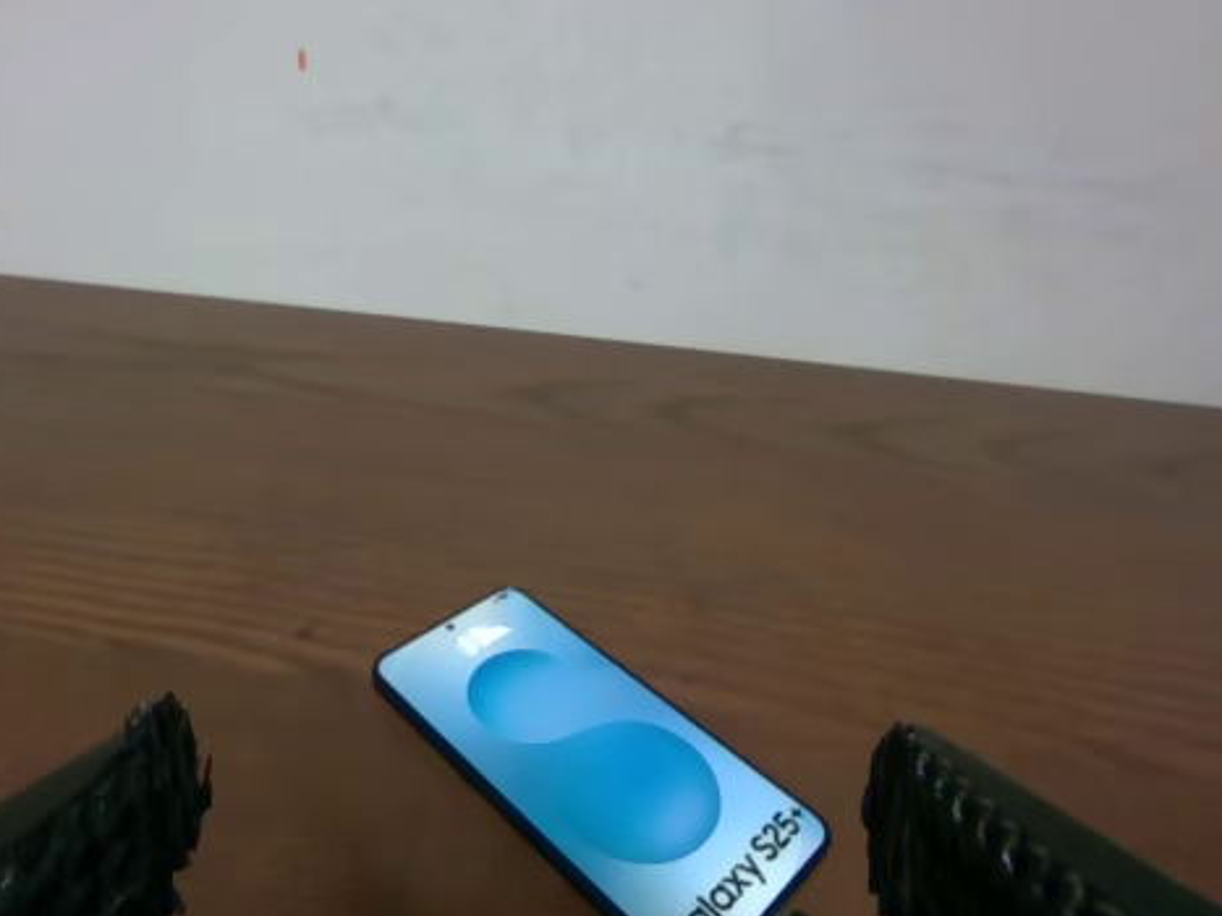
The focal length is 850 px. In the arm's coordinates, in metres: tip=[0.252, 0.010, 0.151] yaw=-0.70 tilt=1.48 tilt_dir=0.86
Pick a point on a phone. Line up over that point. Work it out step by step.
Phone: at (676, 836)
Where the gripper would land: below the picture
Offset right in the picture ≈ 0.058 m
Offset up in the picture ≈ 0.104 m
Picture right, in the arm's axes = (cos(yaw), sin(yaw)) = (cos(-0.70), sin(-0.70)) = (0.765, -0.644)
Picture up, in the arm's axes = (-sin(yaw), cos(yaw)) = (0.644, 0.765)
Move = offset right × picture right + offset up × picture up = 0.058 × (0.765, -0.644) + 0.104 × (0.644, 0.765) = (0.111, 0.042) m
Target = tip + move = (0.252, 0.010) + (0.111, 0.042) = (0.363, 0.052) m
Distance to move = √(0.111² + 0.042²) = 0.119 m
Lined up before moving (within 0.02 m)? 0.119 ≥ 0.02, so no
